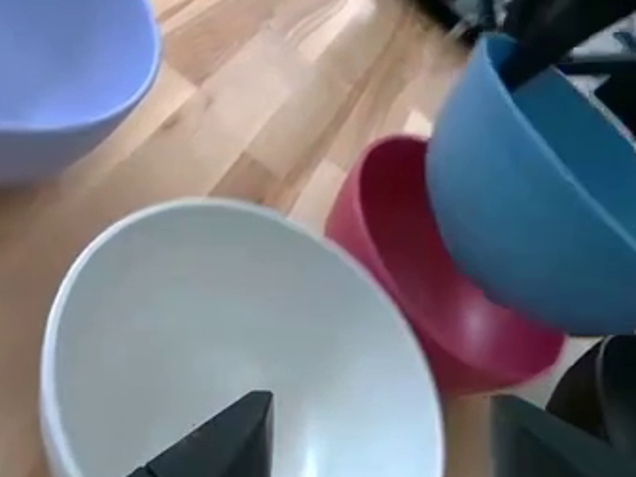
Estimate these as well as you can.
For the white bowl at [214, 305] to come early in a sideways sweep across the picture, which side should the sweep start on, left or right?

Left.

If you cut the picture in two and binned the half with the part of the white bowl at [214, 305], which half, right or left, did you bin?

Left.

